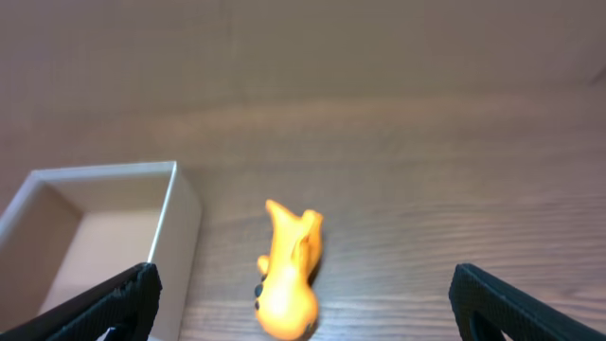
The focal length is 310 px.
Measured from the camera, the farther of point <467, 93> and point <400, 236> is point <467, 93>.
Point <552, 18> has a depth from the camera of 47 cm.
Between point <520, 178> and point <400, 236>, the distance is 20 cm.
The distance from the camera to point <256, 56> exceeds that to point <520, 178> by 9 cm.
